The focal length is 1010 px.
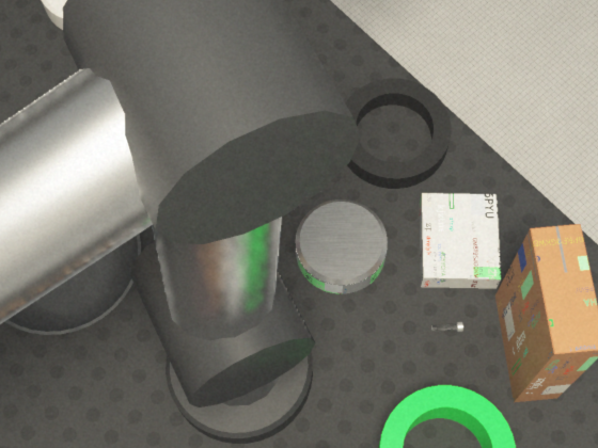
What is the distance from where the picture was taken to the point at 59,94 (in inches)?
17.30

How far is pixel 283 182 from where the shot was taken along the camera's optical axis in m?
0.451

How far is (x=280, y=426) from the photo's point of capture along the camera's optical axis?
2.858ft

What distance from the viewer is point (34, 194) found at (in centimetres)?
42.9

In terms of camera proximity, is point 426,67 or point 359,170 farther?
point 426,67

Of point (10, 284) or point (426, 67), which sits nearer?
point (10, 284)

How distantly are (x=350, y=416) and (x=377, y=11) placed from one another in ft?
3.689

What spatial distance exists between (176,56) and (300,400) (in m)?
0.517

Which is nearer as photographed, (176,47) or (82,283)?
(176,47)

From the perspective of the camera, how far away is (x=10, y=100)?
1028mm

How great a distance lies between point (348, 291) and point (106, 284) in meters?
0.228

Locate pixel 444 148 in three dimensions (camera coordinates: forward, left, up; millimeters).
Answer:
(971, -141, 73)

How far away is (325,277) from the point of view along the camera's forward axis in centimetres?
91.3

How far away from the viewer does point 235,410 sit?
0.868 m

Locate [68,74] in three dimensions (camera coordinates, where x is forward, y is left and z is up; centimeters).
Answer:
(103.8, 23.7, 15.5)

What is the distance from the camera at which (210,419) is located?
86.5cm

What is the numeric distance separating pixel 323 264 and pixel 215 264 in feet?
1.213
